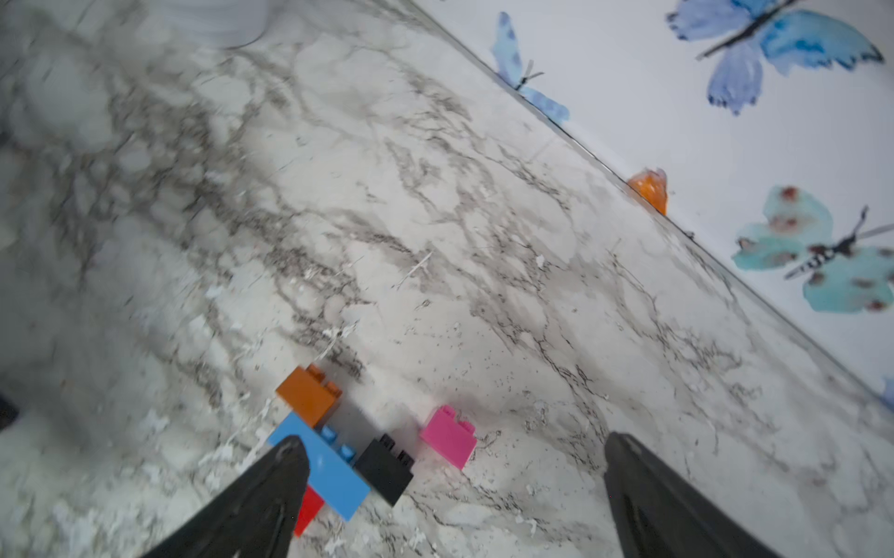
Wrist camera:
What is the distance that the fingertips are from the pink brick located at (448, 435)? Answer in metres. Just the number.
0.111
In the image, to point at the blue brick located at (333, 481), up or down for the end effector?
down
How much reach is still needed along the approach axis to get level with the orange brick located at (312, 396)? Answer in metres. Just the number.
0.076
Left or right: which way must the jaws travel to line up with the orange brick located at (312, 396)?
left
